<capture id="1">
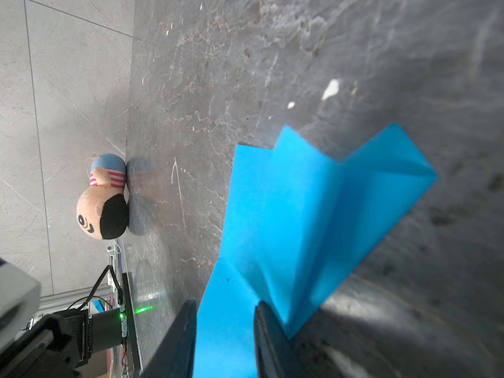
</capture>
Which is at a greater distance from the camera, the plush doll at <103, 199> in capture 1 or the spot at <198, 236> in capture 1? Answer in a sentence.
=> Between the plush doll at <103, 199> in capture 1 and the spot at <198, 236> in capture 1, the more distant from the lens is the plush doll at <103, 199> in capture 1.
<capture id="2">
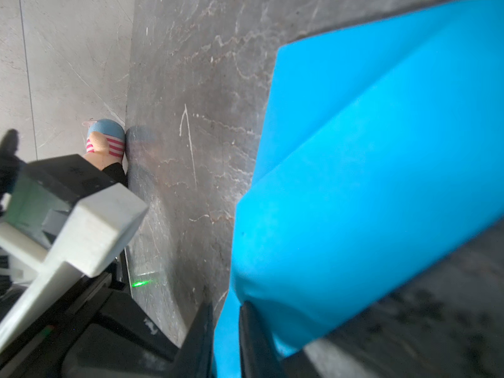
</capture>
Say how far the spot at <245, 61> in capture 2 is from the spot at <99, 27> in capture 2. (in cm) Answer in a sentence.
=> The actual distance between the spot at <245, 61> in capture 2 and the spot at <99, 27> in capture 2 is close to 50.1 cm.
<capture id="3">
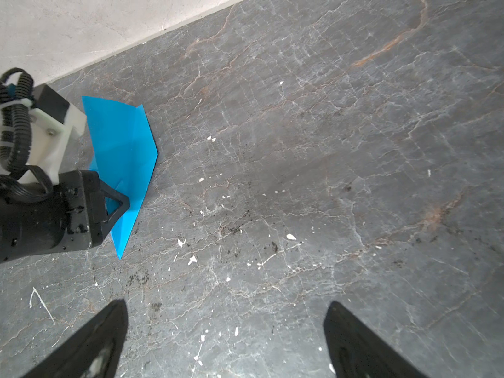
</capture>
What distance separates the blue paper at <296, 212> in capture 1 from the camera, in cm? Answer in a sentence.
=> Seen from the camera, the blue paper at <296, 212> in capture 1 lies at a depth of 8.1 cm.
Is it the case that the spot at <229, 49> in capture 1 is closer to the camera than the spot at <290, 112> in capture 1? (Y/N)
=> N.
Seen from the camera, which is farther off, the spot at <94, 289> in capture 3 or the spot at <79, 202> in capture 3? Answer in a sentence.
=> Between the spot at <94, 289> in capture 3 and the spot at <79, 202> in capture 3, the object deeper in the scene is the spot at <94, 289> in capture 3.
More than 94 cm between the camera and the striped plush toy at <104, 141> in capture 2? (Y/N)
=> N.
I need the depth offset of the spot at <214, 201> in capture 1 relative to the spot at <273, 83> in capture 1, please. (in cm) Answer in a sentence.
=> Compared with the spot at <273, 83> in capture 1, the spot at <214, 201> in capture 1 is farther from the lens by 4.0 cm.
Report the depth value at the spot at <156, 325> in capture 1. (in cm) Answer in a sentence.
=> Measured from the camera, the spot at <156, 325> in capture 1 is 24.6 cm away.
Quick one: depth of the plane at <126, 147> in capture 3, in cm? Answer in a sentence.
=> The range from the camera to the plane at <126, 147> in capture 3 is 28.0 cm.
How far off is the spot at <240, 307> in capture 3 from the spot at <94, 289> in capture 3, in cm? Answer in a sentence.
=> Measured point to point, the spot at <94, 289> in capture 3 and the spot at <240, 307> in capture 3 are 19.3 cm apart.
